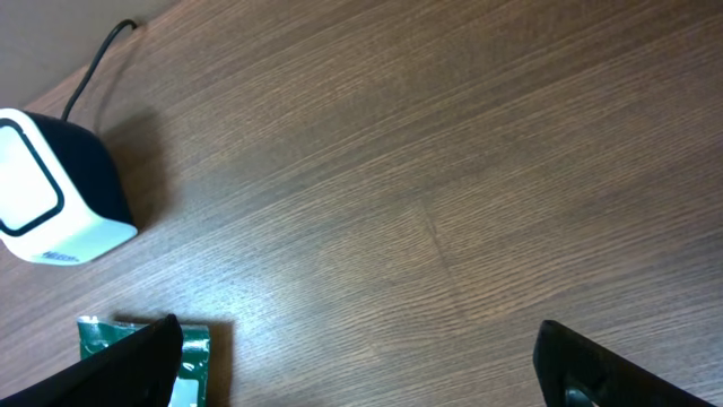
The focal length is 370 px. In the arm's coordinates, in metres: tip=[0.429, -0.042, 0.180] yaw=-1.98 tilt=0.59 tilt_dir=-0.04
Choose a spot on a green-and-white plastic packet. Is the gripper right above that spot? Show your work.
Green-and-white plastic packet: pixel (102, 332)
Where the gripper would land: (417, 278)
Offset right in the image ≈ -0.279 m
Offset up in the image ≈ -0.056 m
Image right, in the arm's axes = (cos(yaw), sin(yaw)) = (cos(-1.98), sin(-1.98)) = (-0.398, -0.917)
Image up, in the arm's axes = (-sin(yaw), cos(yaw)) = (0.917, -0.398)
Move = offset right · image right + offset up · image up = -0.279 · (-0.398, -0.917) + (-0.056) · (0.917, -0.398) = (0.060, 0.278) m
Target = tip + move = (0.429, -0.042) + (0.060, 0.278) = (0.489, 0.236) m
Length of the move = √(0.060² + 0.278²) = 0.284 m
Lined up (within 0.02 m)? 0.284 ≥ 0.02, so no
